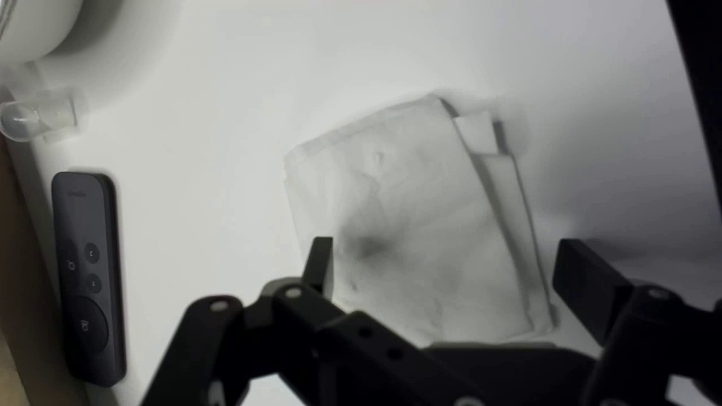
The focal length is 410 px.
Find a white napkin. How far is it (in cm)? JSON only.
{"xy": [417, 225], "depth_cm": 17.0}
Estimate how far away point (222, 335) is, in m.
0.10
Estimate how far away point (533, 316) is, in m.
0.17
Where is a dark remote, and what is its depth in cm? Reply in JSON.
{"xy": [87, 276], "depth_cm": 26.6}
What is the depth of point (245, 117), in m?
0.22
